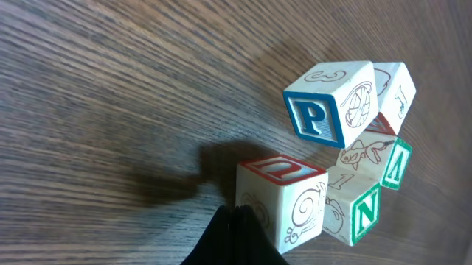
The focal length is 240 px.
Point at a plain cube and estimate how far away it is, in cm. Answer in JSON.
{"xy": [394, 82], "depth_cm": 12.2}
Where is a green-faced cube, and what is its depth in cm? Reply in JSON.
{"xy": [352, 195], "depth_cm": 12.6}
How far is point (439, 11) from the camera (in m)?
0.207
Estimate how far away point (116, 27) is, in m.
0.074
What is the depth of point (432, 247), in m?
0.357
